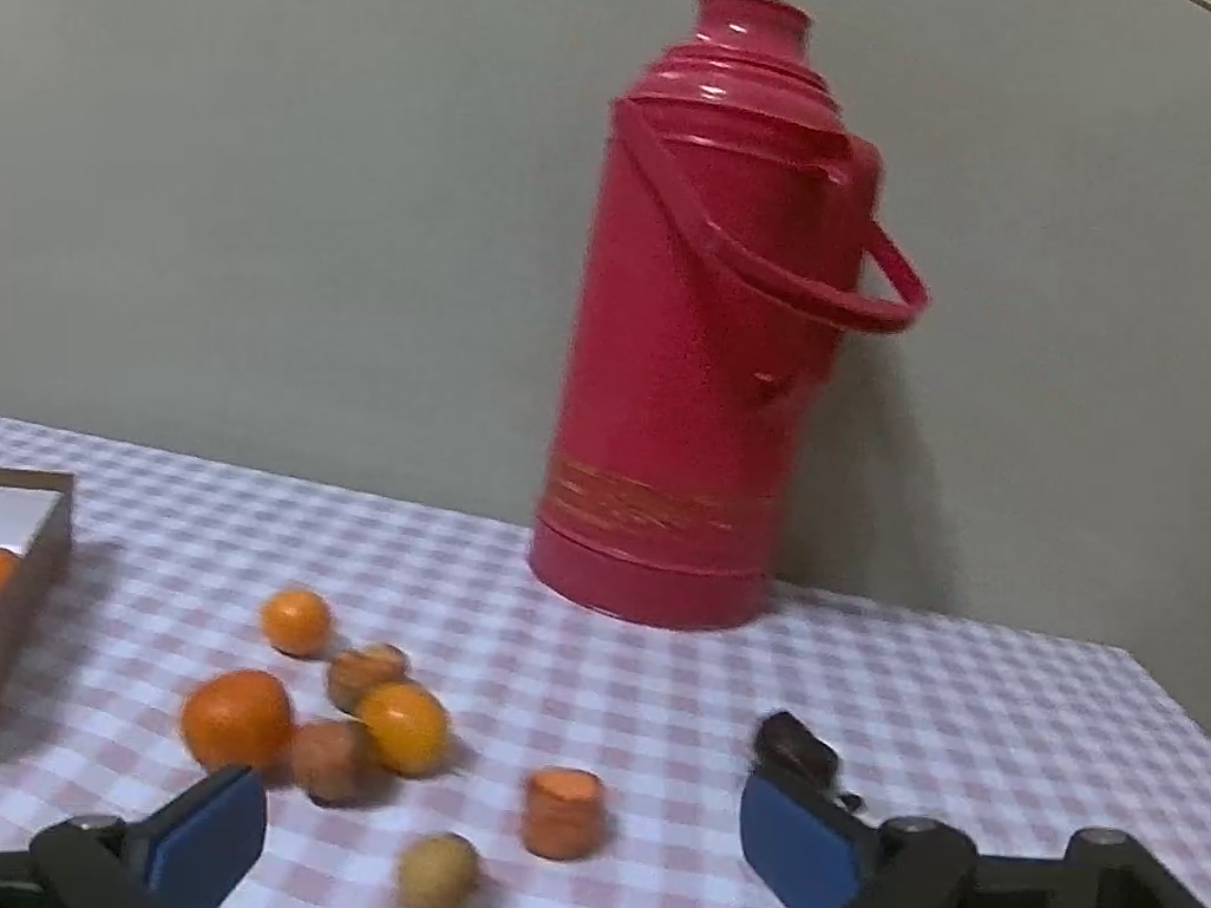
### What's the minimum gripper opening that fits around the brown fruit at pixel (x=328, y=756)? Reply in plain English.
2.9cm

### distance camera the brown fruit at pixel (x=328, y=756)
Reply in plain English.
I'd say 29.1cm.

